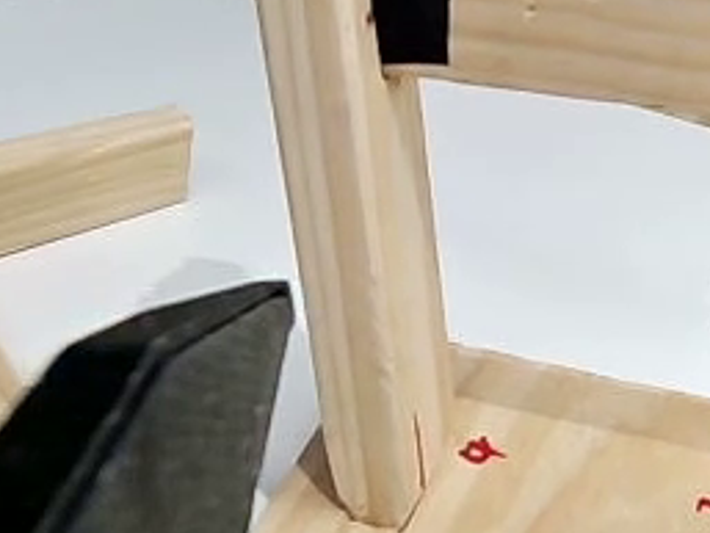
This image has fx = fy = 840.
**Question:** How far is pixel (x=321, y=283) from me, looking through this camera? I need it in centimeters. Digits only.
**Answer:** 16.5

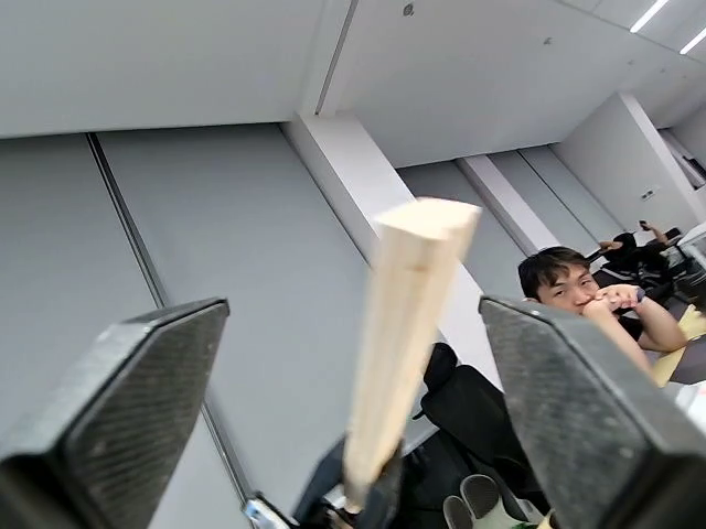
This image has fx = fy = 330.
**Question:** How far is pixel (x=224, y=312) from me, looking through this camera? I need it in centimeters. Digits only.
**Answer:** 9.7

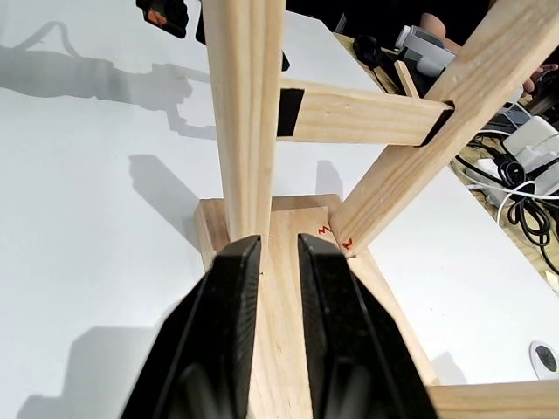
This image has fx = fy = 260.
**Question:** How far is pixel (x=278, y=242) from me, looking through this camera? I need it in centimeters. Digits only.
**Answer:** 21.3

